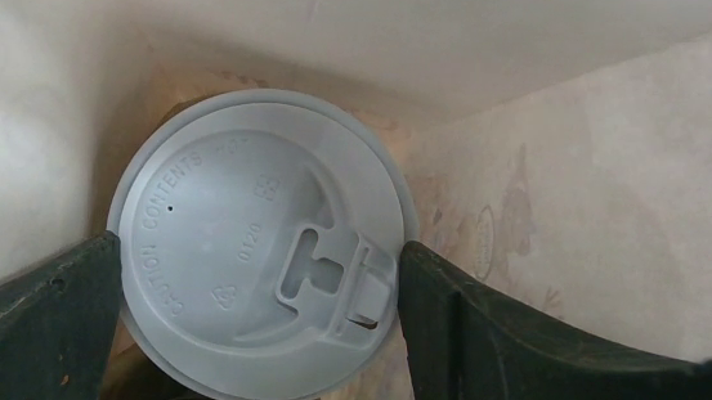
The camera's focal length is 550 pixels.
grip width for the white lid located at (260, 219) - 7.6 cm
